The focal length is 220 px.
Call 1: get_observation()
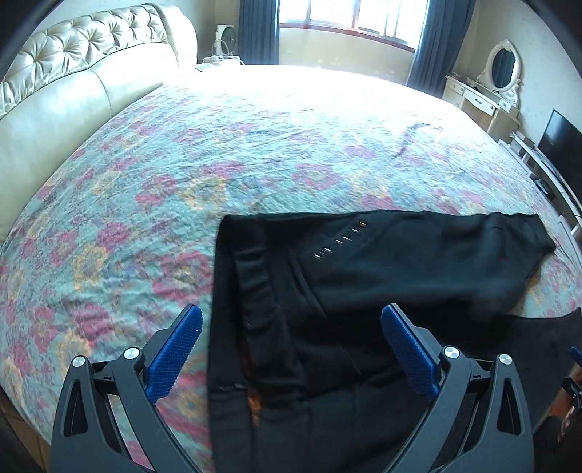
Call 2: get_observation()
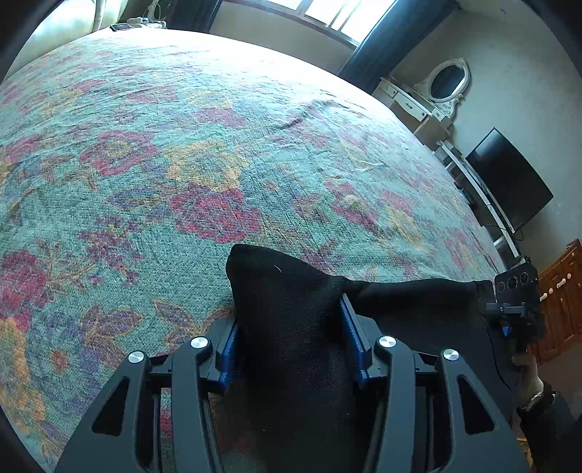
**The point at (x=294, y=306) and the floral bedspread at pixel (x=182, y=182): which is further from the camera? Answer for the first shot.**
the floral bedspread at pixel (x=182, y=182)

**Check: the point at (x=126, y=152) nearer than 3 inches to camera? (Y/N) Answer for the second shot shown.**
N

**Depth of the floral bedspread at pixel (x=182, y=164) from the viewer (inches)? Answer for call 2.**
6.5 inches

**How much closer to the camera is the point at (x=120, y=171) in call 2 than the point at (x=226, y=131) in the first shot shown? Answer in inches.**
11.3 inches

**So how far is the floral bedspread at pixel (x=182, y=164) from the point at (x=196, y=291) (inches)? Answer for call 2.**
4.4 inches

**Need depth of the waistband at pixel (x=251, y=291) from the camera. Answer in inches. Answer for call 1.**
8.1 inches

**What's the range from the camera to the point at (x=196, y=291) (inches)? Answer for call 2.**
4.6 inches

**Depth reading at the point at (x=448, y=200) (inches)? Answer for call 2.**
21.2 inches

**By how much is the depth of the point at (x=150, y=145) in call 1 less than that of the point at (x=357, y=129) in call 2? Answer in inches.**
2.6 inches

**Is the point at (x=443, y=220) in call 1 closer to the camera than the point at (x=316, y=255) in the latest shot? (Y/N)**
N

